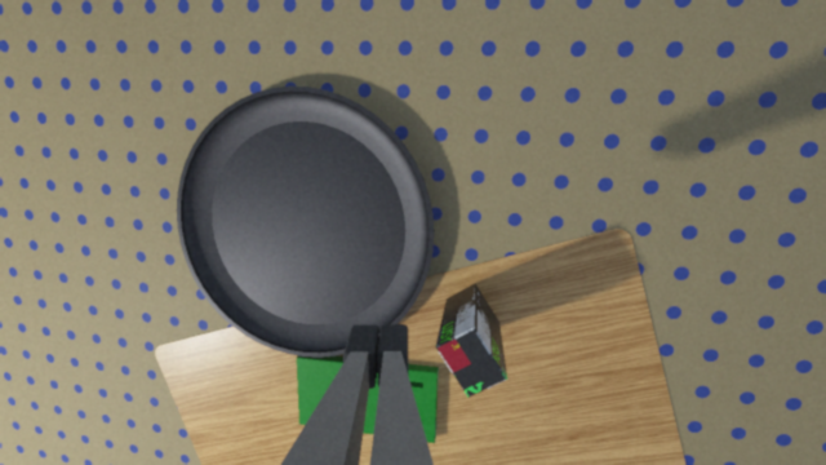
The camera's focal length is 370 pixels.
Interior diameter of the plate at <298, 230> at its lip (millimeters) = 178
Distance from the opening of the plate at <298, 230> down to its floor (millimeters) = 10
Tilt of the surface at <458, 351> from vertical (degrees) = 90
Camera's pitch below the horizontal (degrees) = 76
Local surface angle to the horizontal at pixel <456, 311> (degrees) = 90
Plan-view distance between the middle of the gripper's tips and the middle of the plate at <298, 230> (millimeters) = 86
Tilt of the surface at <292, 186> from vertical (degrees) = 90
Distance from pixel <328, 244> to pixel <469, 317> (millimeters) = 114
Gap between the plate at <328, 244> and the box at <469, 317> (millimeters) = 18
